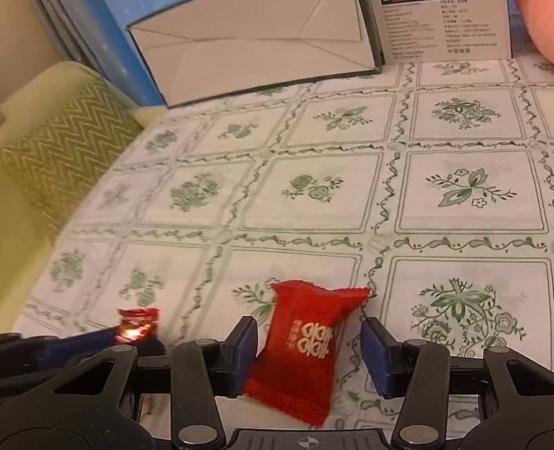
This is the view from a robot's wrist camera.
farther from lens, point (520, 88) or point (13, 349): Point (520, 88)
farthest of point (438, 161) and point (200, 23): Point (200, 23)
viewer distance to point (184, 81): 16.6 inches
